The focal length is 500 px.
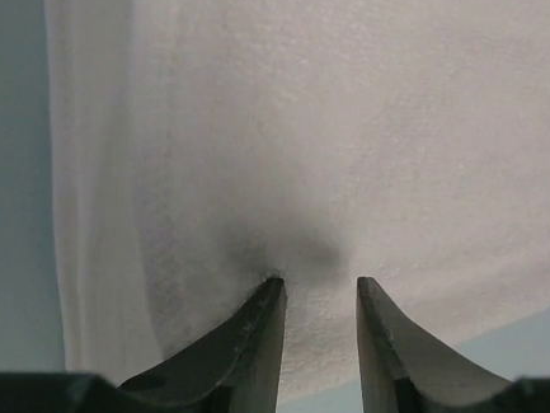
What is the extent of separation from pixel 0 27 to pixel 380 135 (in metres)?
0.097

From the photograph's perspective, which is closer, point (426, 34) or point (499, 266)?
point (426, 34)

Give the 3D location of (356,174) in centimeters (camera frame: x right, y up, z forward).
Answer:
(2.5, 1.0, 14.9)

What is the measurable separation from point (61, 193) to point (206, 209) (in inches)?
1.30

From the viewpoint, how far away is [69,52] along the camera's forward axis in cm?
10.4

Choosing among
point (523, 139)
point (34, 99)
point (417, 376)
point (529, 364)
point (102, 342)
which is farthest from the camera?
point (529, 364)

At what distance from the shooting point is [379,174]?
6.07 inches

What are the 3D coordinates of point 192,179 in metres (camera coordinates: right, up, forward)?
(-0.020, 0.006, 0.123)

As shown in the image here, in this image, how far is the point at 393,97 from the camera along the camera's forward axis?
5.76 inches

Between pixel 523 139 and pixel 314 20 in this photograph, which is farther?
pixel 523 139

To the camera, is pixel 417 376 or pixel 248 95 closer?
pixel 417 376

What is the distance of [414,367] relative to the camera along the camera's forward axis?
0.078 metres

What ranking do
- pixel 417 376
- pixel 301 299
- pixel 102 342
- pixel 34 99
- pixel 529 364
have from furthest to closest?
pixel 529 364 → pixel 301 299 → pixel 102 342 → pixel 34 99 → pixel 417 376

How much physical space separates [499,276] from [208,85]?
0.166 m

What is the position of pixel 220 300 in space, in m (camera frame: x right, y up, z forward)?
(-0.015, -0.026, 0.140)

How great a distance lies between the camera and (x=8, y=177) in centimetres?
10.9

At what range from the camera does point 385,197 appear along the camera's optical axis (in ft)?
0.522

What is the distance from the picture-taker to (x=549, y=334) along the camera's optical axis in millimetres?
295

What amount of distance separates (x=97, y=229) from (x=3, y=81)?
0.116ft

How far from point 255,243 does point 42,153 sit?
0.057 metres

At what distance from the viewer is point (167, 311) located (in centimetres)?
13.3

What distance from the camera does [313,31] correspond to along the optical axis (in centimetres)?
12.6

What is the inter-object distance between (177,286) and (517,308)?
186 millimetres
